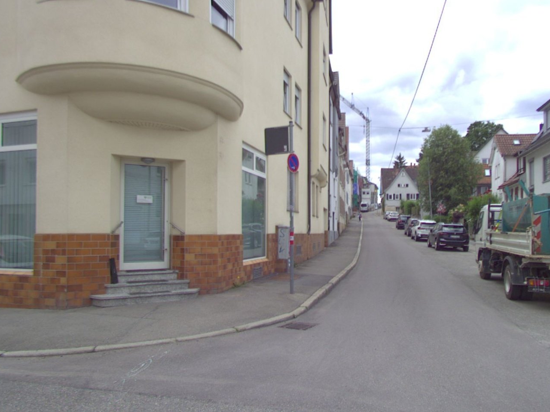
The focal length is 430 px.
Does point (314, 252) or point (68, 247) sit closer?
point (68, 247)

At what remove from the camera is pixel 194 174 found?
8848mm

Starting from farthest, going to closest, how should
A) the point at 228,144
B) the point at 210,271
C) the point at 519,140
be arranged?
the point at 519,140 > the point at 228,144 > the point at 210,271

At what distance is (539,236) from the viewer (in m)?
7.67

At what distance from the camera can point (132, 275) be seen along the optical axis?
27.7ft

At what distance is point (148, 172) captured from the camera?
9.02m

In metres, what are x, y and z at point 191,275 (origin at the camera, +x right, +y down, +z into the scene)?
(-1.65, 1.36, 8.69)

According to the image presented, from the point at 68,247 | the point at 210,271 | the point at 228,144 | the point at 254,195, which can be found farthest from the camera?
the point at 254,195

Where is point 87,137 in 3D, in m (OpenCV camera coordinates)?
(-3.34, -1.18, 8.12)

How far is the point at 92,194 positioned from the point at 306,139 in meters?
10.3

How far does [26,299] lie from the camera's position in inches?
317

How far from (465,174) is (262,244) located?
38382 mm

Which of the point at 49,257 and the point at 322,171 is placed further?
the point at 322,171

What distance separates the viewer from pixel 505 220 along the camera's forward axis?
1017 centimetres

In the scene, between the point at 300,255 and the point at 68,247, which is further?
the point at 300,255

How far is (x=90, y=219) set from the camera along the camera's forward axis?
8020 mm

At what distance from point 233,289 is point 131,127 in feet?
12.7

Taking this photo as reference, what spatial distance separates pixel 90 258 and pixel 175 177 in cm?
214

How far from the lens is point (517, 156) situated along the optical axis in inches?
1182

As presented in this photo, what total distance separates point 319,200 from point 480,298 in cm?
1324

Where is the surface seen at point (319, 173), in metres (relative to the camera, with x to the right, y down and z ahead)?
(1.99, -1.39, 19.05)

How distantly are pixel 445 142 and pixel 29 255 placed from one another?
45.0 m

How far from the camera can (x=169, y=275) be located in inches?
343
